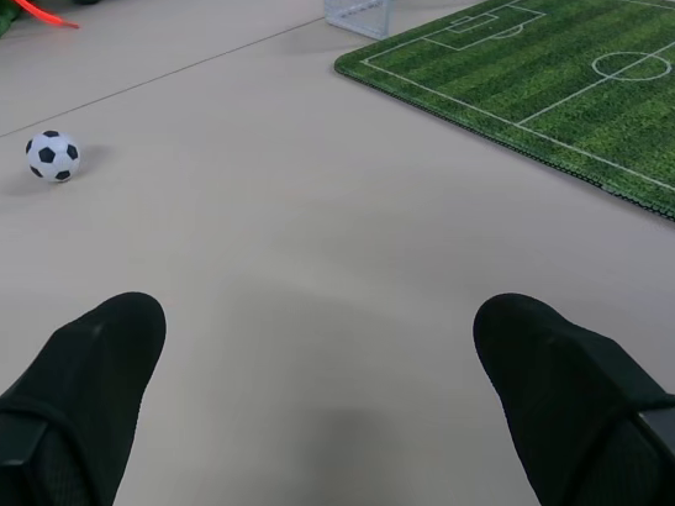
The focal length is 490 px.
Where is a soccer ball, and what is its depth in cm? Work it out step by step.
Position in the image: (53, 153)
Edge pixels: (27, 156), (79, 156)
Span in pixels = 79 - 27 = 52 px
Physical span: about 2.3 cm
Distance from the camera = focal length * physical span / span in pixels = 490 * 2.3 / 52 = 21.7 cm
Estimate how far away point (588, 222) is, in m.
0.17
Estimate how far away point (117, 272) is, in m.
0.18
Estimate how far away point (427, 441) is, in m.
0.12
